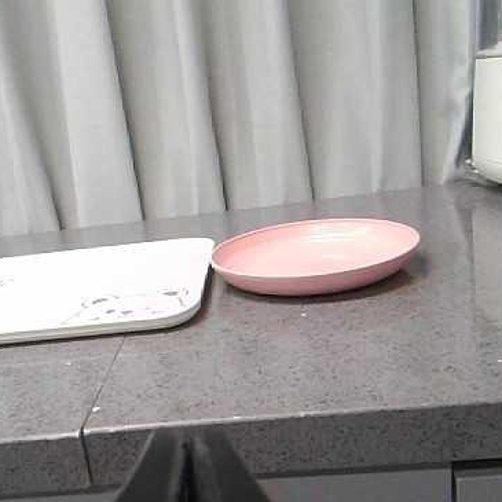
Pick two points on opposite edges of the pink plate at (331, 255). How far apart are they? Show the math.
Real span ≈ 18.9 cm
Edges: (212, 265), (416, 248)
Apparent span = √((416 − 212)² + (265 − 248)²) = 205 px
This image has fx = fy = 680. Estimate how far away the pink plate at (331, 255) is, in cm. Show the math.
Depth = focal length × real span ÷ apparent span = 680 × 18.9 ÷ 205 = 62.7 cm
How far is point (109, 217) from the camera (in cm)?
104.3
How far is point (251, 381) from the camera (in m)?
0.46
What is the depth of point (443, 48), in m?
0.93
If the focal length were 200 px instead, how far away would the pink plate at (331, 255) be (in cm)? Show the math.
Depth = focal length × real span ÷ apparent span = 200 × 18.9 ÷ 205 = 18.4 cm
